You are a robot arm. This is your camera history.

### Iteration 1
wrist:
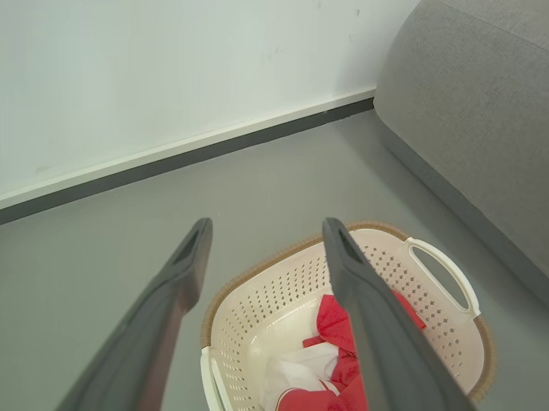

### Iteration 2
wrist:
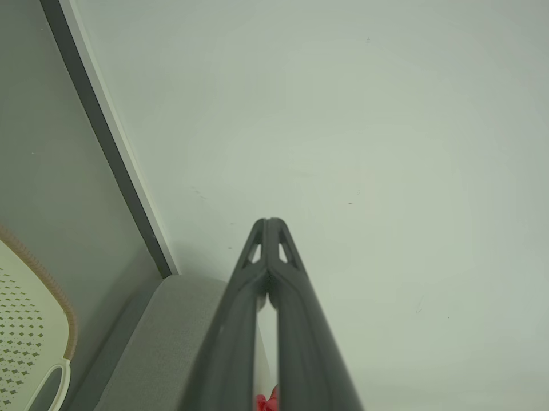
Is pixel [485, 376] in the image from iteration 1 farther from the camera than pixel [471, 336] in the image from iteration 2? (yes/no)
no

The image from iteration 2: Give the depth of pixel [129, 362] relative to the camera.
about 56.7 centimeters

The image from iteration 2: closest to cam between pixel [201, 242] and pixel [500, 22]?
pixel [500, 22]

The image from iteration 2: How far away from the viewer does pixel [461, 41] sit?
about 49.9 centimeters

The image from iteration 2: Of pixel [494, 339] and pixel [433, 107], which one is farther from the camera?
pixel [494, 339]

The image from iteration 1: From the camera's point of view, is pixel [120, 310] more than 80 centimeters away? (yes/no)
no

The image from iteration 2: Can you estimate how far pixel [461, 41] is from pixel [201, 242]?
about 71.3 centimeters

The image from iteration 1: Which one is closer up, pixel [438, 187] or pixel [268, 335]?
pixel [268, 335]

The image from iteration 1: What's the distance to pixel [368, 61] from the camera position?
about 66.2 centimeters

